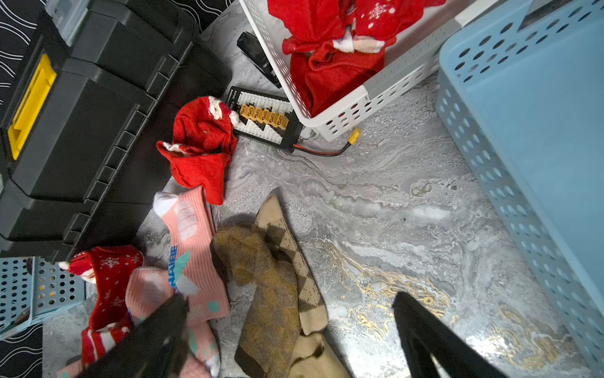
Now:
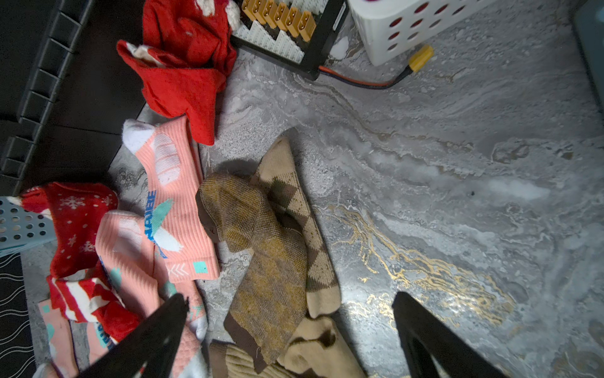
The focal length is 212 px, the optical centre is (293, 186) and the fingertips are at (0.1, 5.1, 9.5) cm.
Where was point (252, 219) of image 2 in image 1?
[253, 257]
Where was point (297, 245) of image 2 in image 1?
[288, 273]
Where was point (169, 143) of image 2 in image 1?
[189, 206]
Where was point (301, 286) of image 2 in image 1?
[294, 307]
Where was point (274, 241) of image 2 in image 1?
[270, 271]
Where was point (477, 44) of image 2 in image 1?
[387, 124]
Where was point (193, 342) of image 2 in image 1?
out of view
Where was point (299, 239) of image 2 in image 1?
[289, 269]
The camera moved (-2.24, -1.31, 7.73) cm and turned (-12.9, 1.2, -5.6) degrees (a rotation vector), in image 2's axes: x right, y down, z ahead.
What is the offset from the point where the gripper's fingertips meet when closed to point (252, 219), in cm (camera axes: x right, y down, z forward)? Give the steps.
Match in image 1: (253, 257)
Lens distortion: small, but non-square pixels can throw off triangulation
Depth ≈ 20.7 cm
Right of the camera ≈ -4.1 cm
Down from the camera ≈ 3.1 cm
From the fingertips = (right, down, depth) - fingertips = (-4.1, 3.1, 20.7) - (0.1, 5.1, 9.5) = (-4.2, -2.0, 11.2) cm
If I closed now, would that point be between the fingertips? no
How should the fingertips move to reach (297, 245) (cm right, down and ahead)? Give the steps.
Match in image 1: (288, 273)
Lens distortion: small, but non-square pixels can throw off triangulation
Depth ≈ 20.0 cm
Right of the camera ≈ 0.4 cm
Down from the camera ≈ 5.3 cm
From the fingertips = (right, down, depth) - fingertips = (0.4, 5.3, 20.0) - (0.1, 5.1, 9.5) = (0.3, 0.2, 10.5) cm
If I closed now, would that point be between the fingertips? no
